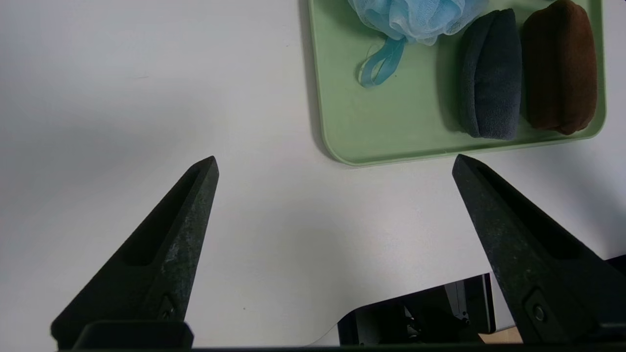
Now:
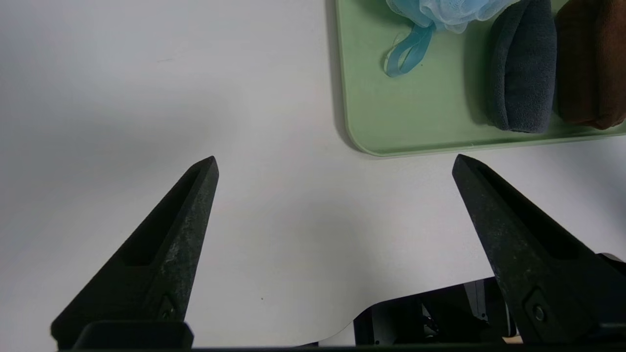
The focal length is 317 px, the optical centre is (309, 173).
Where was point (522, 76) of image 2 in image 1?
[490, 86]
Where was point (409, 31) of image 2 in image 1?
[382, 43]
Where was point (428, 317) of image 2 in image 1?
[411, 317]
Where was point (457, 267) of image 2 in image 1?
[434, 270]
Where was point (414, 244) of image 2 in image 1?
[392, 249]
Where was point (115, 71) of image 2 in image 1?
[92, 88]
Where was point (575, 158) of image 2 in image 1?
[545, 162]
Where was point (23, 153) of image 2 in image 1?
out of view
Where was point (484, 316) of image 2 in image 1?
[465, 314]
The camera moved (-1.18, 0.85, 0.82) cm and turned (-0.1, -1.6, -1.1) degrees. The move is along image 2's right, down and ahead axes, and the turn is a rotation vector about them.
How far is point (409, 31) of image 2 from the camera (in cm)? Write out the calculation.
In image 1: (382, 43)
Lens distortion: small
Without the rotation = (382, 43) rotated by (0.1, 1.6, 1.1) degrees = (394, 43)
Shift in x = 394 − 409 = -15 px
Pixels from centre = 394 − 309 = 85 px
Depth = (focal length × move right − pixels from centre × move ahead) / shift = (317 × (-1.18) − 85 × 0.82) / (-15) = (-374.06 − 69.7) / (-15) = -443.76 / (-15) = 29.6 cm
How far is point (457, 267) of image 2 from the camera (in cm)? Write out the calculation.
In image 1: (434, 270)
Lens distortion: small
Without the rotation = (434, 270) rotated by (0.1, 1.6, 1.1) degrees = (442, 273)
Shift in x = 442 − 457 = -15 px
Pixels from centre = 442 − 309 = 133 px
Depth = (focal length × move right − pixels from centre × move ahead) / shift = (317 × (-1.18) − 133 × 0.82) / (-15) = (-374.06 − 109.06) / (-15) = -483.12 / (-15) = 32.2 cm
